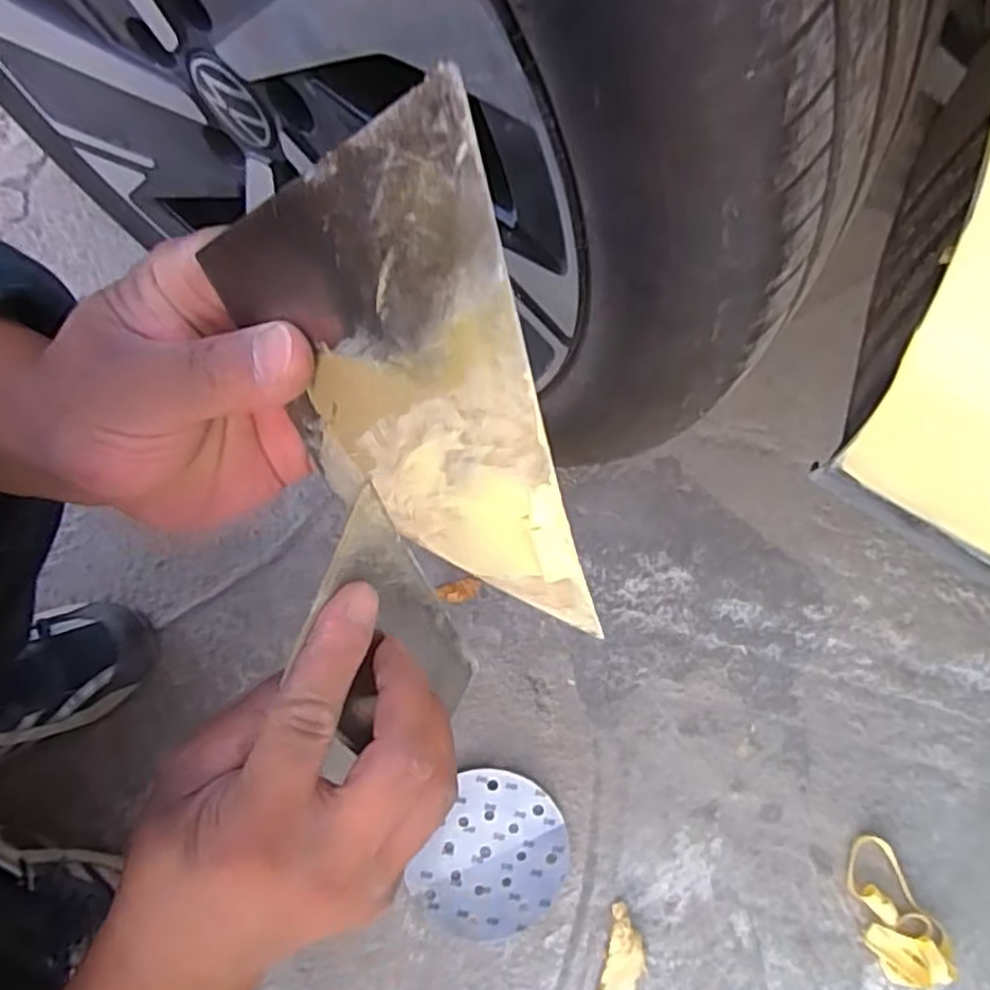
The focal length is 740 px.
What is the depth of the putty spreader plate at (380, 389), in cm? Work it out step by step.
Edge pixels: (444, 61), (588, 634)
Actual size ≈ 17.6 cm
Size in the image = sqrt((588 - 444)^2 + (634 - 61)^2) = 591 px
Distance from the camera = focal length * actual size / size in the image = 740 * 17.6 / 591 = 22.0 cm
